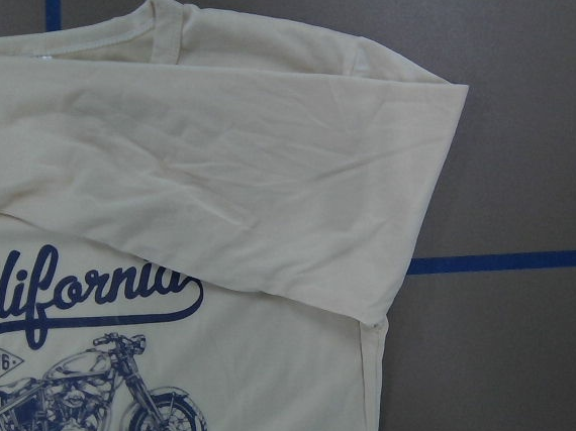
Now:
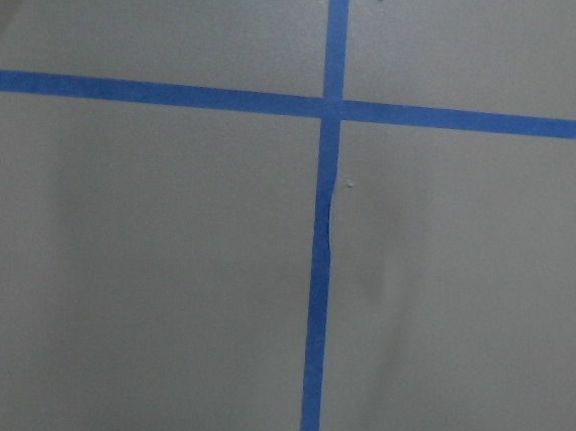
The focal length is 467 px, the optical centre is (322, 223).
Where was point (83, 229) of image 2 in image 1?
[509, 367]
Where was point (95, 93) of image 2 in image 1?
[505, 261]
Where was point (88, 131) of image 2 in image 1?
[503, 291]
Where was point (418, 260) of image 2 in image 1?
out of view
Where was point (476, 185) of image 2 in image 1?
out of view
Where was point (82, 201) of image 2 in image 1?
[505, 345]
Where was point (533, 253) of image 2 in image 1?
out of view
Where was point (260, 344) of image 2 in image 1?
out of view
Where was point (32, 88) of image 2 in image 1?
[459, 264]
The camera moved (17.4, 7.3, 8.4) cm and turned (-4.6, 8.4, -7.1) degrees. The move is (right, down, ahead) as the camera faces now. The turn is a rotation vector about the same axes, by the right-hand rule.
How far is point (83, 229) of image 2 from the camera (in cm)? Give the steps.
Same point in image 1: (509, 367)
Lens distortion: small
Corrected for the turn = (509, 367) rotated by (4.6, -8.4, 7.1) degrees = (415, 338)
Disparity in x = 415 - 83 = 332 px
Pixels from centre = 415 - 322 = 93 px
Depth = (focal length * move right - pixels from centre * move ahead) / disparity = (467 * 17.4 - 93 * 8.4) / 332 = (8125.8 - 781.2) / 332 = 7344.6 / 332 = 22.1 cm
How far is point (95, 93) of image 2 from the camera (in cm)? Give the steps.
Same point in image 1: (505, 261)
Lens distortion: small
Corrected for the turn = (505, 261) rotated by (4.6, -8.4, 7.1) degrees = (426, 240)
Disparity in x = 426 - 95 = 331 px
Pixels from centre = 426 - 322 = 104 px
Depth = (focal length * move right - pixels from centre * move ahead) / disparity = (467 * 17.4 - 104 * 8.4) / 331 = (8125.8 - 873.6) / 331 = 7252.2 / 331 = 21.9 cm
